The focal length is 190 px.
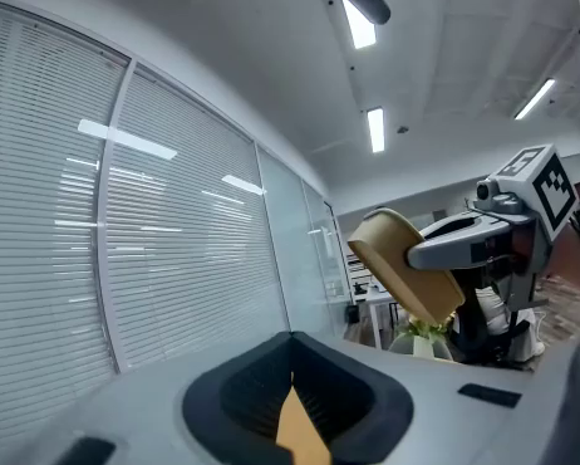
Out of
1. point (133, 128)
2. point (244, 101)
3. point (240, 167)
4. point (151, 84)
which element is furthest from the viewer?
point (244, 101)

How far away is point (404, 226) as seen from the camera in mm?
173

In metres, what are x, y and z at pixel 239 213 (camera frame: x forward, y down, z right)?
(1.119, -0.119, -0.306)

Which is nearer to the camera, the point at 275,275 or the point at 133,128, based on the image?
the point at 133,128

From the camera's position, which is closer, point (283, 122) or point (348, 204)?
point (283, 122)

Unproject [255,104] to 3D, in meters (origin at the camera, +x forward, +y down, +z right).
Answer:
(1.678, -1.271, -0.340)

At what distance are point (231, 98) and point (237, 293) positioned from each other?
1454mm

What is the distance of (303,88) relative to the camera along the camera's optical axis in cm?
211.1

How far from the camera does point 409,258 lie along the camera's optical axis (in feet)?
0.542

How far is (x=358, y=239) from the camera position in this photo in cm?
20.5

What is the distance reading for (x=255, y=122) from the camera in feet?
5.213

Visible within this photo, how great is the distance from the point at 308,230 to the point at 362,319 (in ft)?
6.149

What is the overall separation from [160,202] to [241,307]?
63.7cm

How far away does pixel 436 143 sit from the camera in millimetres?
3230

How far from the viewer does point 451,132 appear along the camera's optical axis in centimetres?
309.6

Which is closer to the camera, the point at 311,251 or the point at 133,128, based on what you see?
the point at 133,128

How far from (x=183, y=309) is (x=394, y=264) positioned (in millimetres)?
758

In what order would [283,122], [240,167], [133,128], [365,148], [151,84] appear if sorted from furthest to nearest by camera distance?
1. [365,148]
2. [283,122]
3. [240,167]
4. [151,84]
5. [133,128]

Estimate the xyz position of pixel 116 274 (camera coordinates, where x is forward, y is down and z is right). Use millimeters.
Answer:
(467, 128, -551)

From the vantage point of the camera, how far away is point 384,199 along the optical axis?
11.481 feet

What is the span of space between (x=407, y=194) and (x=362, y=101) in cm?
195.4

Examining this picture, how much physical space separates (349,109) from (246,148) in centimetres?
212.4

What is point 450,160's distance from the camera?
10.222ft
